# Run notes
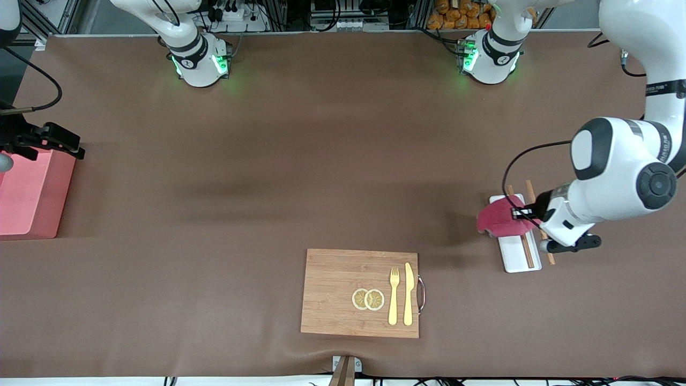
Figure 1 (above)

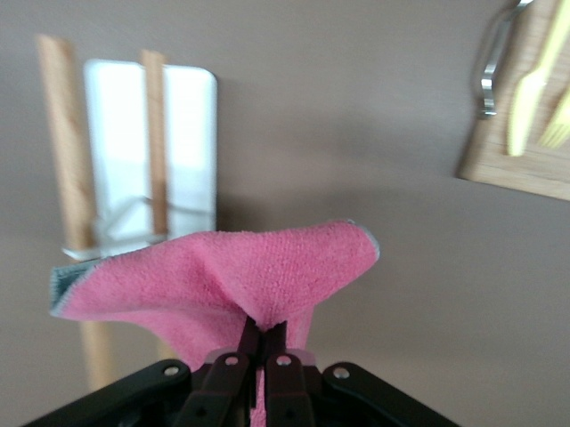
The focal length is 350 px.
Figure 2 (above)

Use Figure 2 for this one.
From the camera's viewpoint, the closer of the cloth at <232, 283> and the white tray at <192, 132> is the cloth.
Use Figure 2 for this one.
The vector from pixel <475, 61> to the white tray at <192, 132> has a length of twenty-eight centimetres.
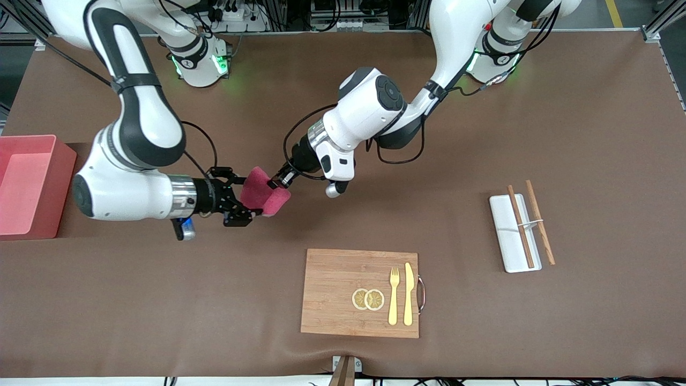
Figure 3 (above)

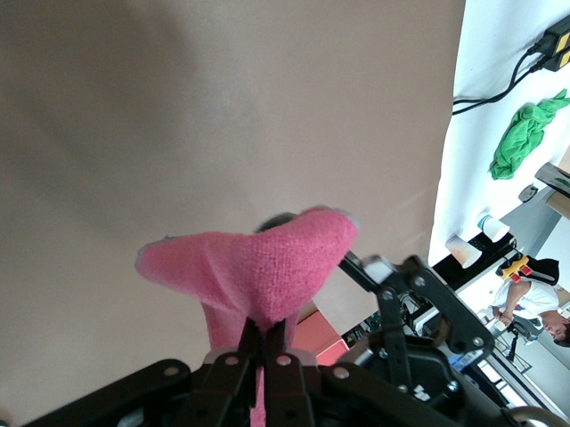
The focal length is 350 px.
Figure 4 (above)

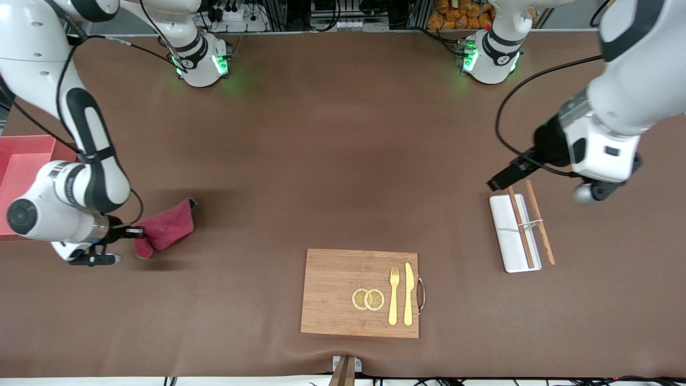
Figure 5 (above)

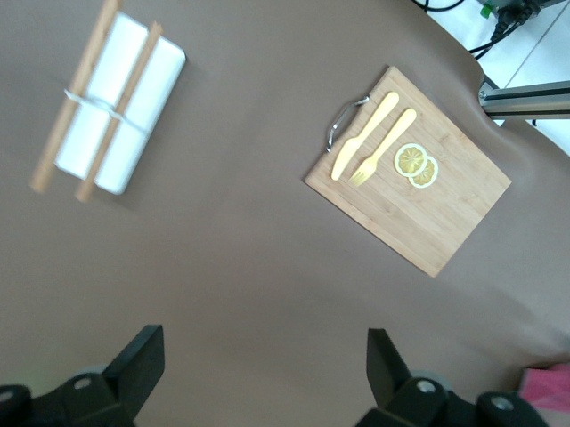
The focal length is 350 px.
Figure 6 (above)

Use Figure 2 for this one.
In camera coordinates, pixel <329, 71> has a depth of thirty-two centimetres.
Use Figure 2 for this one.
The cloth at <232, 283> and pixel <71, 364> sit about thirty-five centimetres from each other.
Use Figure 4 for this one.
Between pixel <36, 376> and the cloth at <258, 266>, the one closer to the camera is the cloth at <258, 266>.
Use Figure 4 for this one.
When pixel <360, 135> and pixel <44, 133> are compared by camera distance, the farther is pixel <360, 135>.
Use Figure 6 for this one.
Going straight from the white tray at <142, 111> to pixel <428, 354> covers seventy-three centimetres.
